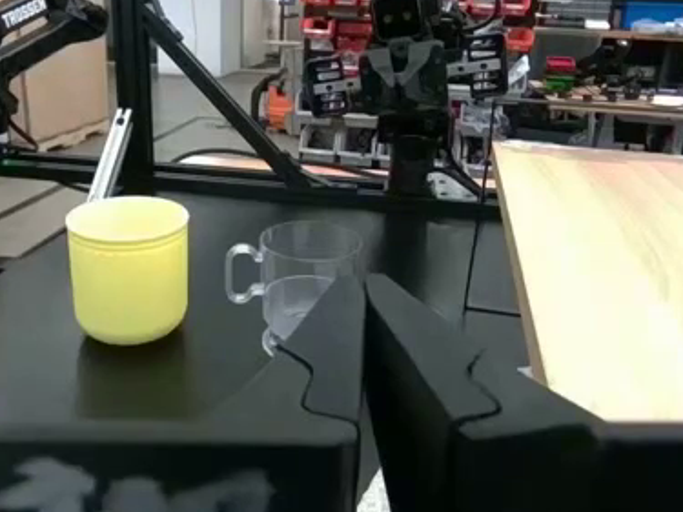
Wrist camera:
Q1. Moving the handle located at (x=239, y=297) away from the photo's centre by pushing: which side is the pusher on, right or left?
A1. Right

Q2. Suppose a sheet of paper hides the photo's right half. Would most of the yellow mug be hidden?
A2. No

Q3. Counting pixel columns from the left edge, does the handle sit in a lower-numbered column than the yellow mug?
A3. No

